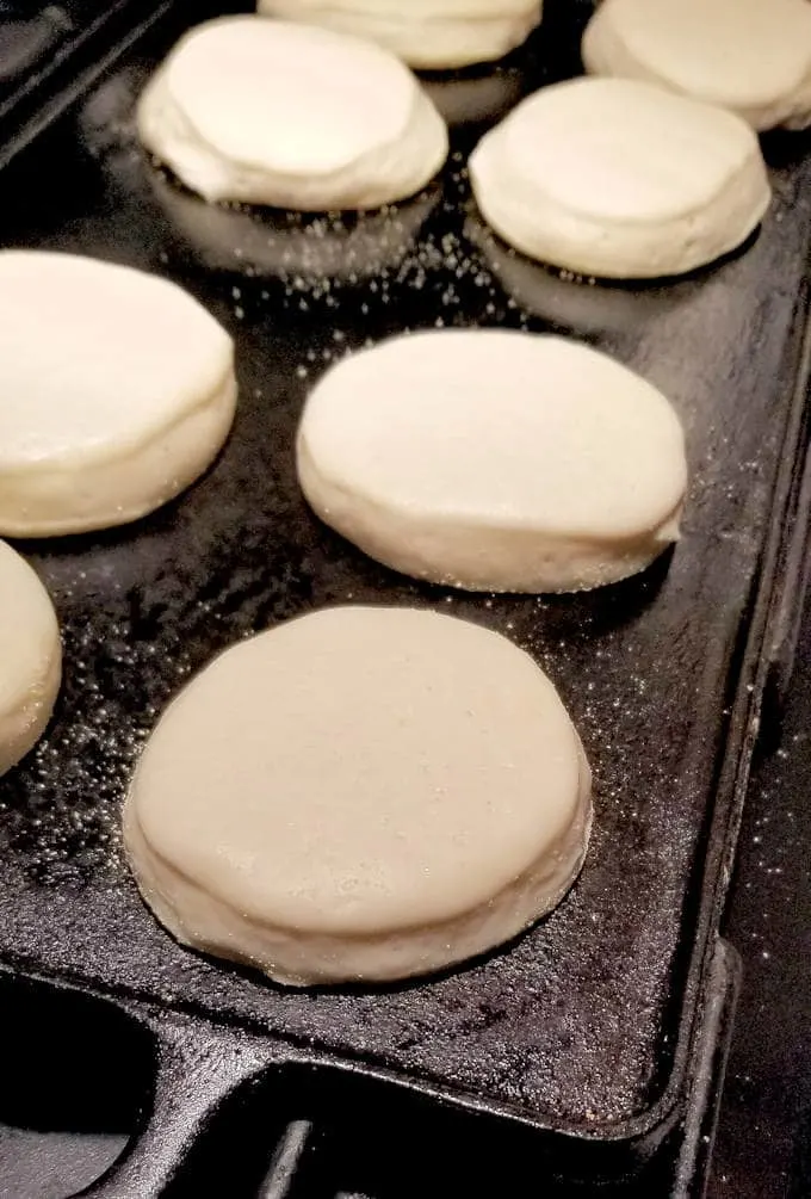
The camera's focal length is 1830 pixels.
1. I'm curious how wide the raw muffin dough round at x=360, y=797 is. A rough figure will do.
About 86 mm
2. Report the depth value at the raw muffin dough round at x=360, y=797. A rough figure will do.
About 339 mm
